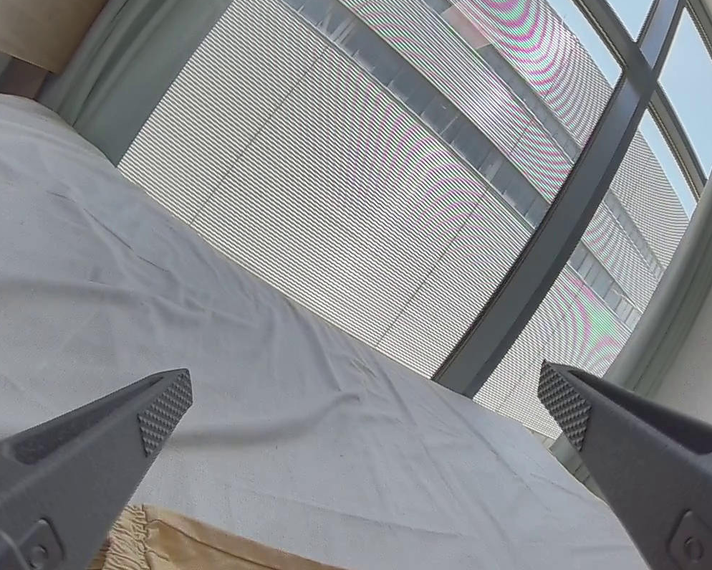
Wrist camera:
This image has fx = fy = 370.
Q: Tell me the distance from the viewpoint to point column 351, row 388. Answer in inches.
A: 28.9 in
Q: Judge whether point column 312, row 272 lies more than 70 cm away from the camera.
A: Yes
